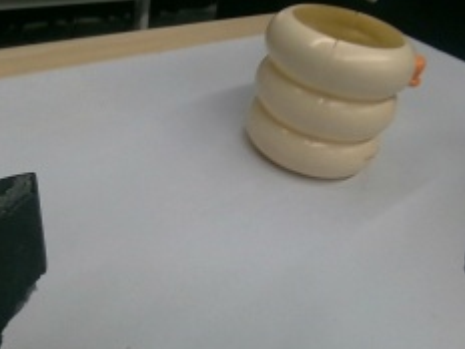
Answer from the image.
I'm wondering whether the holder is less wide than 8.8 inches. Return a boolean. Answer: true
Guess how far the holder is from the lens. Round it. Answer: From the lens, the holder is about 11 inches away.
